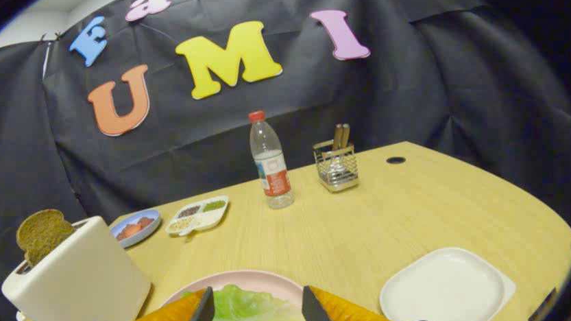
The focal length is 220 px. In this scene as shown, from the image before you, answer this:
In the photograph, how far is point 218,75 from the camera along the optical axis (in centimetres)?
77.2

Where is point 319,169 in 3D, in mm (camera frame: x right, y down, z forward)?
(85, 23, 556)

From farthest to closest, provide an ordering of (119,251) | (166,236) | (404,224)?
(166,236) → (404,224) → (119,251)

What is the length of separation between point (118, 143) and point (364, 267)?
3.190 ft

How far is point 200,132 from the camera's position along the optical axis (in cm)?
79.8

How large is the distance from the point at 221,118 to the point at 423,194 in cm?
71.6

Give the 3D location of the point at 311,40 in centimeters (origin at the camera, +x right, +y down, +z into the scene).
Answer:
(11.9, -57.0, 77.2)

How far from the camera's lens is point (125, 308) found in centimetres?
16.5

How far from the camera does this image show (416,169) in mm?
515

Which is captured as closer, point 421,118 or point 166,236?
point 166,236

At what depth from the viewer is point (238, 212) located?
0.52 m

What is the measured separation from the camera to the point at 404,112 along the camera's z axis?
86.4cm

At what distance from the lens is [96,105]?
0.68m

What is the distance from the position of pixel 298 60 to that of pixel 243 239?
0.76 meters

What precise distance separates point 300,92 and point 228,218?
0.59 m

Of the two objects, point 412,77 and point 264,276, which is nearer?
point 264,276

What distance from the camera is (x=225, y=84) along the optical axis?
30.83 inches

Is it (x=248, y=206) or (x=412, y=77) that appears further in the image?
(x=412, y=77)

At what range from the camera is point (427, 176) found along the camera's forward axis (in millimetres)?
455

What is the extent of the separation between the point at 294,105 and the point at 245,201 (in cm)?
47.0

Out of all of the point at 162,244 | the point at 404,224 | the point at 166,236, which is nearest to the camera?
the point at 404,224

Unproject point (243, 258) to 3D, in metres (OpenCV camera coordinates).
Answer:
(-0.068, 0.184, 0.326)

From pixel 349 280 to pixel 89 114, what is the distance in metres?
1.15
